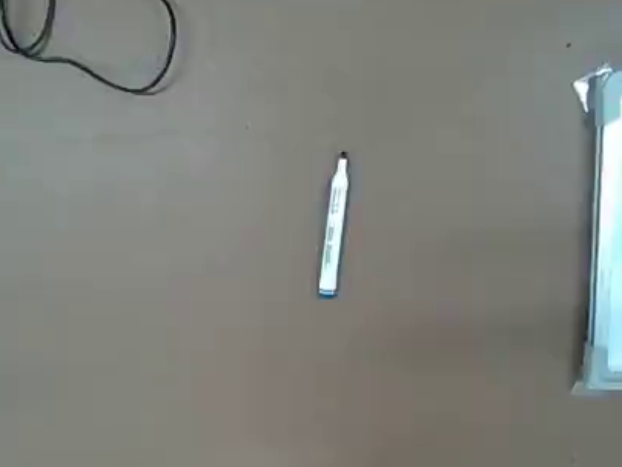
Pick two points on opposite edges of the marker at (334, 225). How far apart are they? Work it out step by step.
Actual size ~ 13.7 cm
Edges: (326, 297), (343, 152)
Apparent size = sqrt((343 - 326)**2 + (297 - 152)**2) = 146 px
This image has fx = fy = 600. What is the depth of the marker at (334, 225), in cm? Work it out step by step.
Distance from the camera = focal length * actual size / apparent size = 600 * 13.7 / 146 = 56.3 cm
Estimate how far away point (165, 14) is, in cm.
53.6
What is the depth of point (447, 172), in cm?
55.9
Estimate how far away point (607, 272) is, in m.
0.567
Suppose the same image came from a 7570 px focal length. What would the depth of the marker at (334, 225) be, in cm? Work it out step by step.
Distance from the camera = focal length * actual size / apparent size = 7570 * 13.7 / 146 = 710.3 cm
